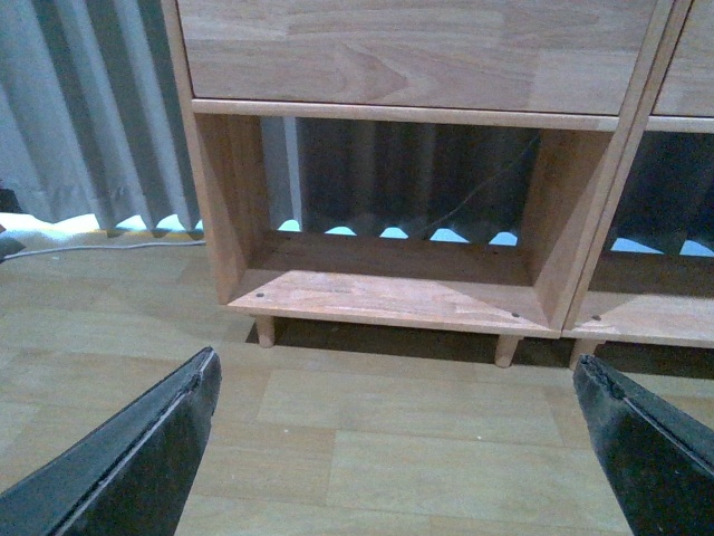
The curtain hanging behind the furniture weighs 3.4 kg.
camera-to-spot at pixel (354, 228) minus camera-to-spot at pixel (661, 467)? The spot at pixel (354, 228) sits 87.8 cm further back.
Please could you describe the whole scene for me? Light wooden cabinets with open, empty lower shelves stand side by side on a pale plank floor. Grey-blue curtains hang behind them, with bright light showing beneath their wavy hem. Two dark gripper fingers reach in from the lower left and right corners, and a thin pale cable lies on the floor at the left.
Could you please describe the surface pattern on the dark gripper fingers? They have a fine, woven-looking crisscross texture.
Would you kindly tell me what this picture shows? It shows wooden shelving units on short legs standing on a wood-look floor in front of curtains, with two dark gripper fingers in the foreground.
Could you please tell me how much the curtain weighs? It weighs 3.4 kg.
